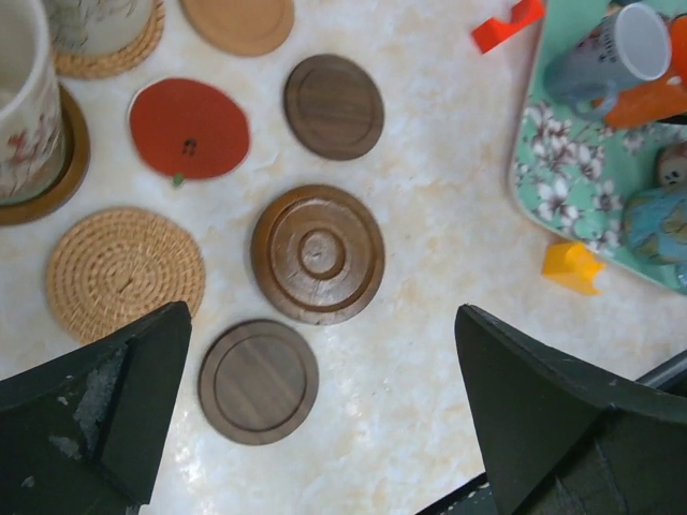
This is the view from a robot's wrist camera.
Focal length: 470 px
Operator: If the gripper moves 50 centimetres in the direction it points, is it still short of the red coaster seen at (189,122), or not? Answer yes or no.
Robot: no
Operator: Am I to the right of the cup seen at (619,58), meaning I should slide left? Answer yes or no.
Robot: no
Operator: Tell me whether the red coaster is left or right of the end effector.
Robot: left
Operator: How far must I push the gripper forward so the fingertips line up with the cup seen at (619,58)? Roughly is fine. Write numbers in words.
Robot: thirty centimetres
